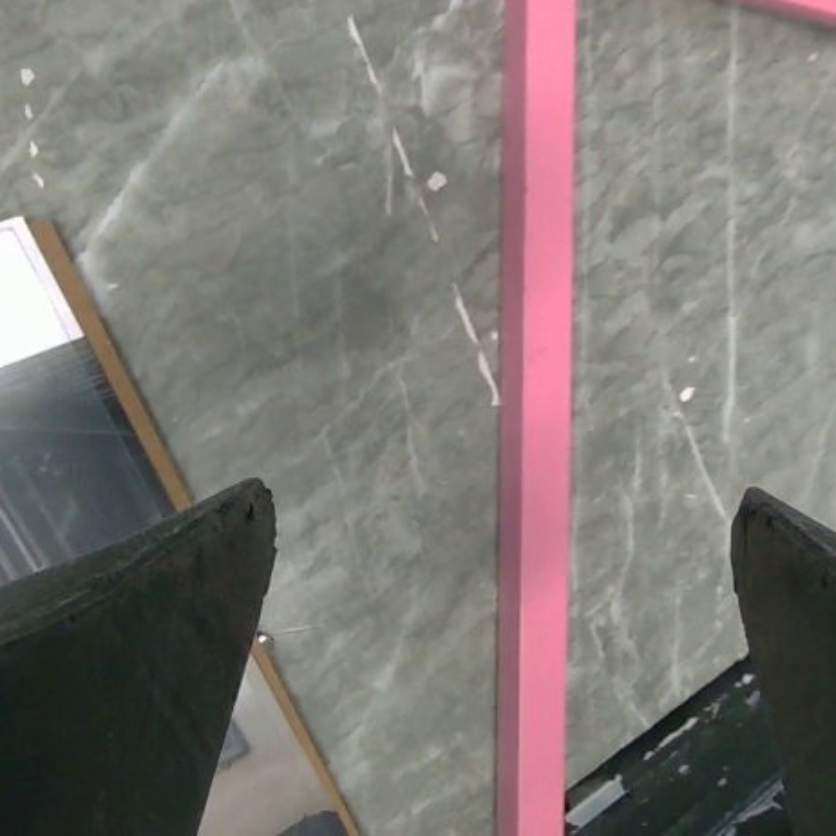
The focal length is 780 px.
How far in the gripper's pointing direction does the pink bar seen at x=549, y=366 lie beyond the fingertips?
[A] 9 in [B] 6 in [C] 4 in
C
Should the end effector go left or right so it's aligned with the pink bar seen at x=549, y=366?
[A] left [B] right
B
